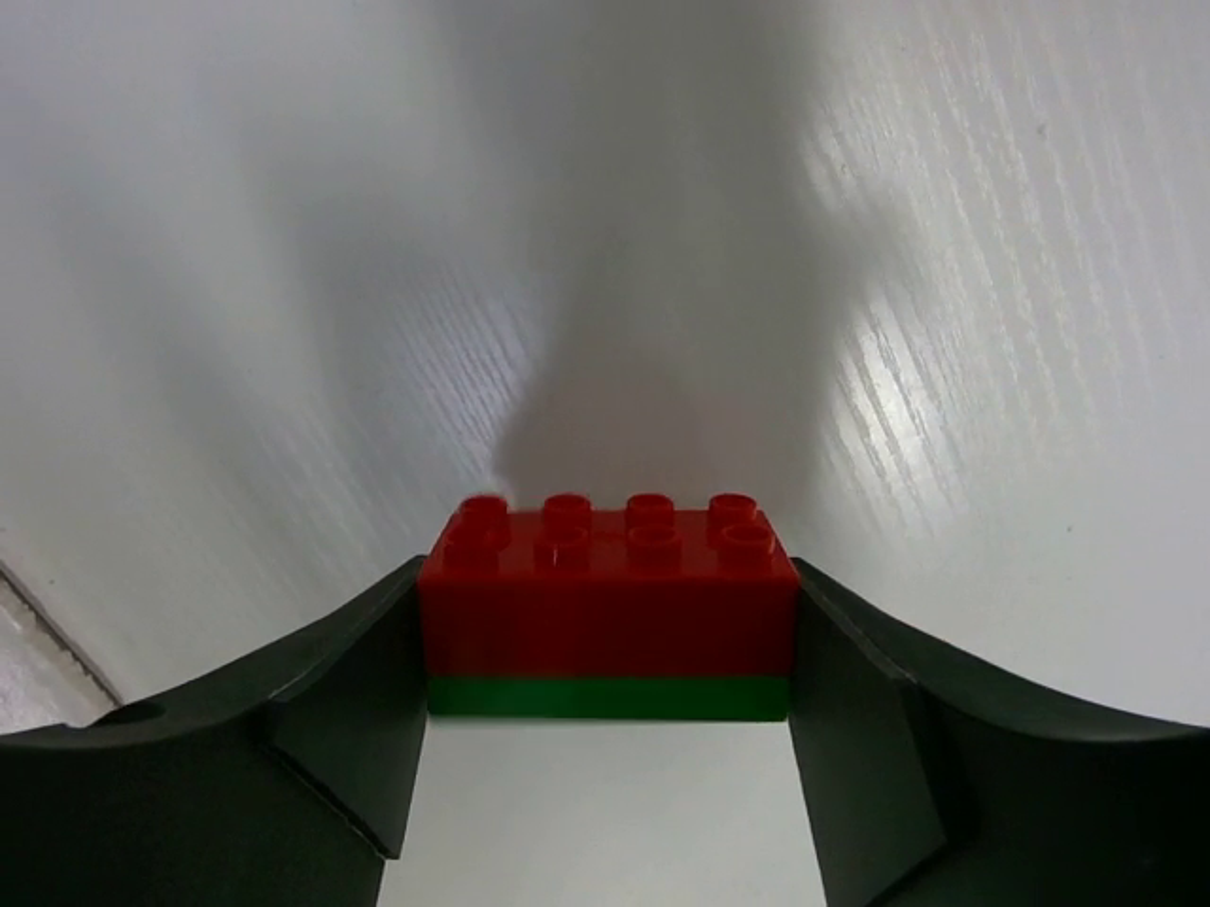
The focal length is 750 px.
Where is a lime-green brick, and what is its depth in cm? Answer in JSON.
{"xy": [467, 698], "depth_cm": 12.7}
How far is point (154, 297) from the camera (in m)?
0.162
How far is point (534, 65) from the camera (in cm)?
13.5
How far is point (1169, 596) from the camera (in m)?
0.165
